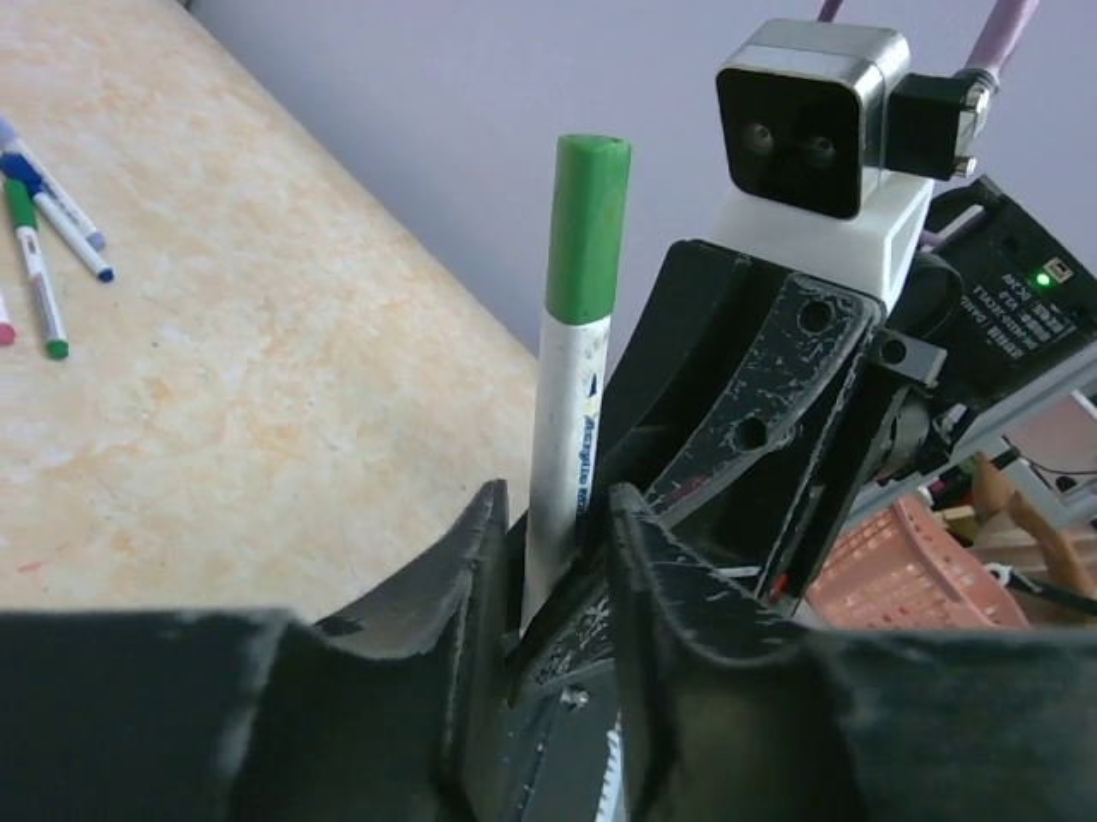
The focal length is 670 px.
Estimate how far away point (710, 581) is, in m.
0.090
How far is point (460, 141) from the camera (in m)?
0.785
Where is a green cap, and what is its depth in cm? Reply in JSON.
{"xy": [588, 214], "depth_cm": 10.8}
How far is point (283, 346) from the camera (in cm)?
51.9
